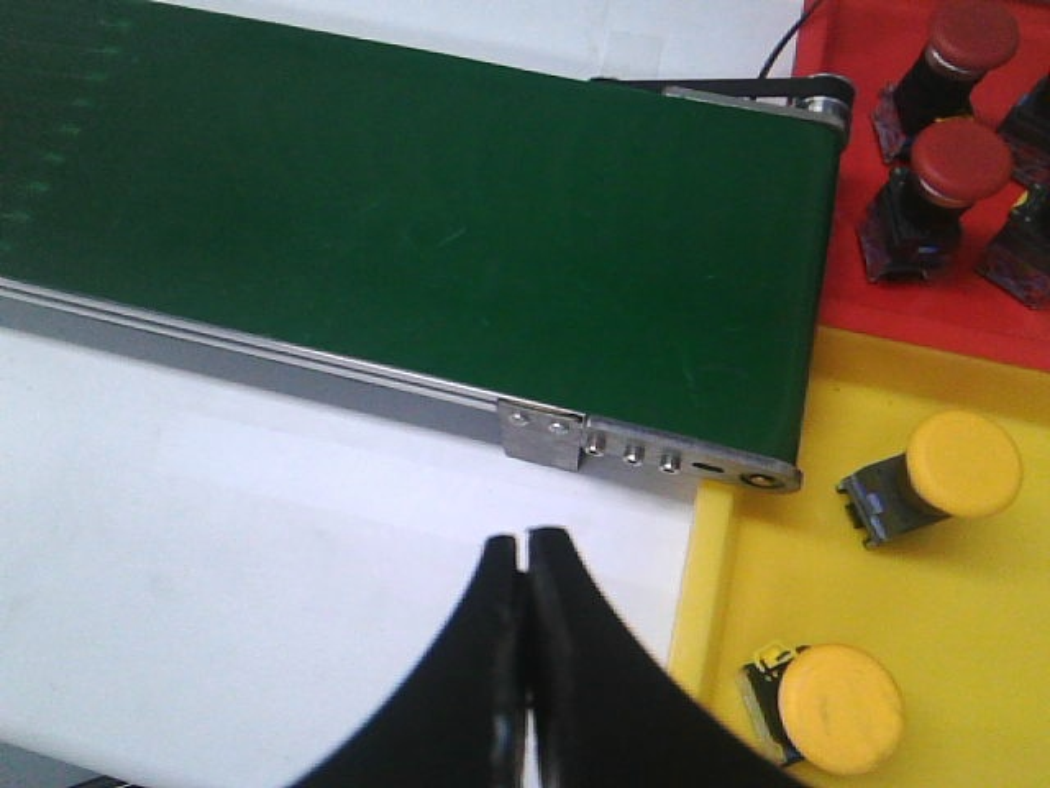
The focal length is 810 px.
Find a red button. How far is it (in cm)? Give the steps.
Position in the image: (960, 156)
Edge pixels: (928, 127), (994, 193)
Apparent size = √((994 - 928)² + (193 - 127)²) = 93 px
True size ≈ 3.7 cm
Distance = focal length × true size / apparent size = 810 × 3.7 / 93 = 32.2 cm
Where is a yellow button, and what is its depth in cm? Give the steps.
Position in the image: (840, 705)
Edge pixels: (799, 749), (881, 667)
Apparent size = √((881 - 799)² + (749 - 667)²) = 116 px
True size ≈ 3.7 cm
Distance = focal length × true size / apparent size = 810 × 3.7 / 116 = 25.8 cm
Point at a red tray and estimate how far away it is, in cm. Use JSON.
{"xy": [870, 41], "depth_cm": 44.4}
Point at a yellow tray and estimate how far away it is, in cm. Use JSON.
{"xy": [945, 603], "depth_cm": 33.4}
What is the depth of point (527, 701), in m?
0.092
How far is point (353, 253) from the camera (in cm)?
32.5
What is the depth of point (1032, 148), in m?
0.385
